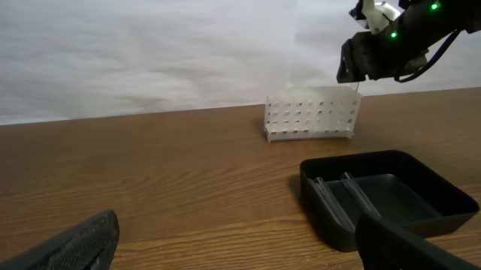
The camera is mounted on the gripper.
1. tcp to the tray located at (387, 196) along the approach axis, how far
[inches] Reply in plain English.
The gripper's remaining advance to be level with the tray located at (387, 196) is 8.3in.
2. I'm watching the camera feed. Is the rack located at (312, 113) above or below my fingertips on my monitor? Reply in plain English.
In the photo, the rack located at (312, 113) is above the fingertips.
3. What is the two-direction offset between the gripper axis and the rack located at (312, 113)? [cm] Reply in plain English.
The alignment correction needed for the rack located at (312, 113) in the tool frame is 14.0cm to the right and 10.0cm down.
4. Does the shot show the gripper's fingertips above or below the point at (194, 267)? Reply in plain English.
In the shot, the gripper's fingertips are above the point at (194, 267).
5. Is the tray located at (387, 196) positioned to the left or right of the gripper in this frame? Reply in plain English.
With the gripper as reference, the tray located at (387, 196) sits to the right.
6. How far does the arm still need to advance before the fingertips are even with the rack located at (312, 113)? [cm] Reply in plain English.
To be level with the rack located at (312, 113), the gripper must still advance 38.6cm.
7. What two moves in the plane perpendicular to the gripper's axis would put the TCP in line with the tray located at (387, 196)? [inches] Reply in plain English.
To line the gripper up with the tray located at (387, 196) in its own frame, it should move 8.5in to the right and 6.4in down.
